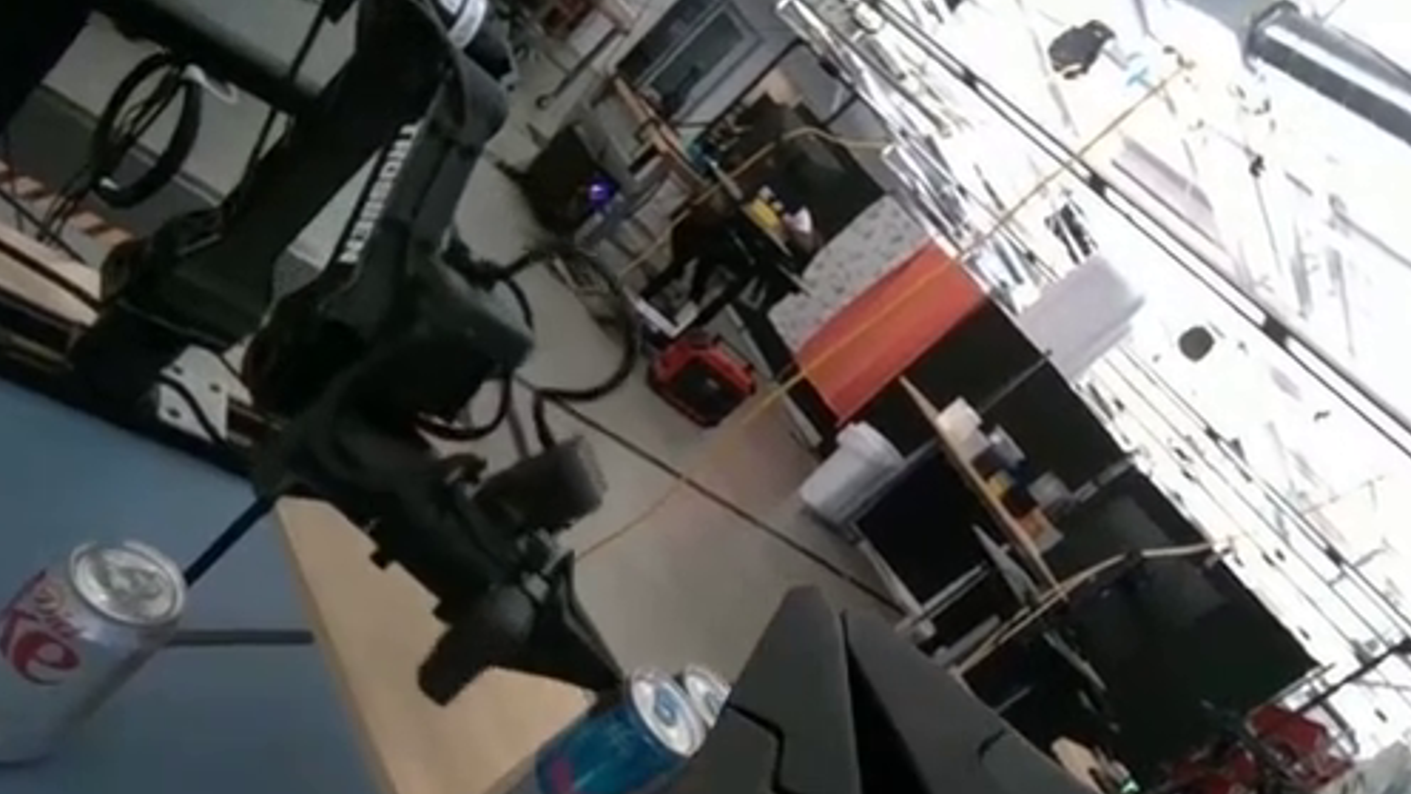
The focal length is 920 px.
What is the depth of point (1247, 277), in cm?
449.7
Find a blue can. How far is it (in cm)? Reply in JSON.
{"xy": [621, 749], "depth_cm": 45.6}
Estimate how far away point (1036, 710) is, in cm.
330.2
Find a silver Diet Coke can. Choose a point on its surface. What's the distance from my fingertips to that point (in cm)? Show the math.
Where the fingertips would meet: pixel (858, 652), depth ≈ 10.9 cm
Silver Diet Coke can: pixel (89, 616), depth ≈ 42.9 cm
Forward = object depth - fingertip depth = 42.9 - 10.9 = 32.0 cm
Right of the fingertips ≈ -33.1 cm
Down from the fingertips ≈ 3.8 cm
Distance = sqrt(forward^2 + right^2 + down^2) = sqrt(32.0^2 + (-33.1)^2 + 3.8^2) = 46.2 cm
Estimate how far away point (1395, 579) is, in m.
4.214
